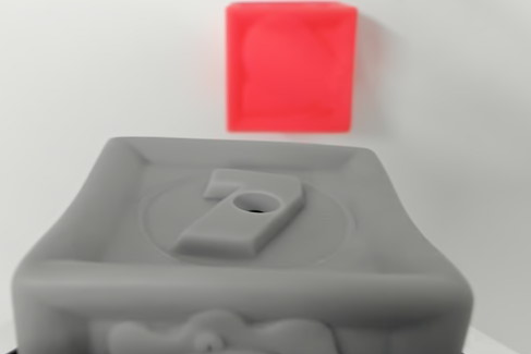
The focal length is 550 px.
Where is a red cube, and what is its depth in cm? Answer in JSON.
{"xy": [290, 50], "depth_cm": 23.1}
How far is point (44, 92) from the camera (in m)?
0.287
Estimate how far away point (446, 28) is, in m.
0.277
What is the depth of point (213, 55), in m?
0.281
